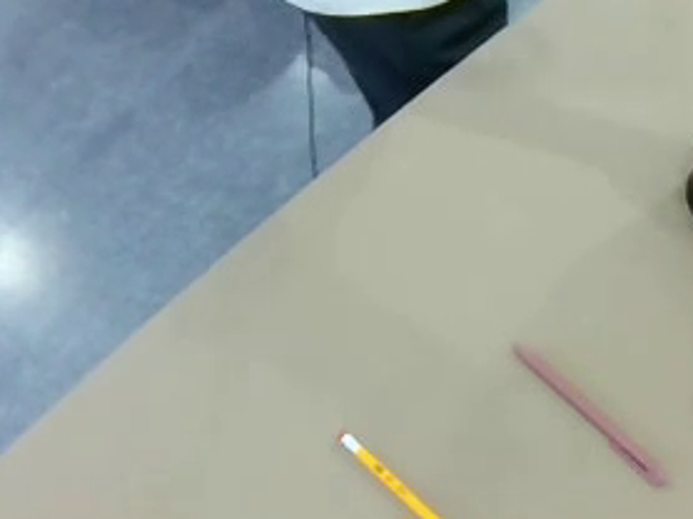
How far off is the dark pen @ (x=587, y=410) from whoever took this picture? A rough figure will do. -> roughly 0.60 m
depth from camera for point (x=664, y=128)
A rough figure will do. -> roughly 0.72 m
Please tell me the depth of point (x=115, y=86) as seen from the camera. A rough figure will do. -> roughly 2.14 m
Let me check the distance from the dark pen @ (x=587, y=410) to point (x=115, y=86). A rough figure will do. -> roughly 1.79 m
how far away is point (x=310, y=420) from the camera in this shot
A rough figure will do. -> roughly 0.62 m
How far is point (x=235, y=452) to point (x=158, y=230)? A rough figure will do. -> roughly 1.33 m
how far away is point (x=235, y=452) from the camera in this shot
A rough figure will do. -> roughly 0.61 m
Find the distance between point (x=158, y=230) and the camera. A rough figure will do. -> roughly 1.89 m
